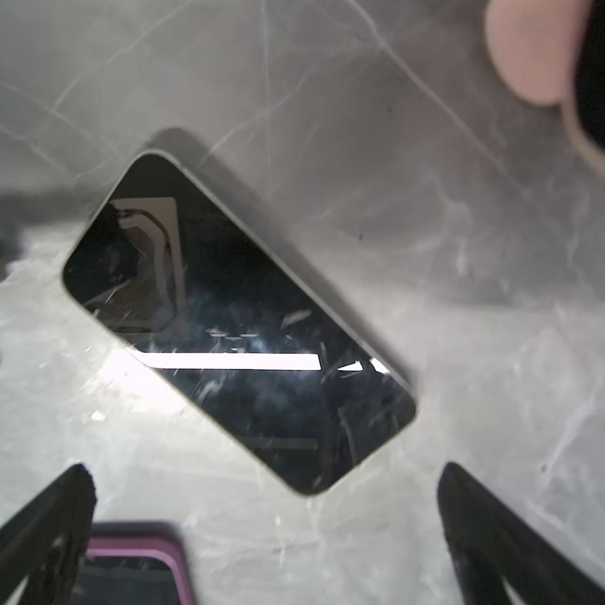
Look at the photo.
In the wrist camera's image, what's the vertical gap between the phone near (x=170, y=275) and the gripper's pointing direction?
Looks like 2.4 cm up.
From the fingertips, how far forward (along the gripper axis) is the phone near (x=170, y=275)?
The phone near (x=170, y=275) is 7.1 cm ahead.
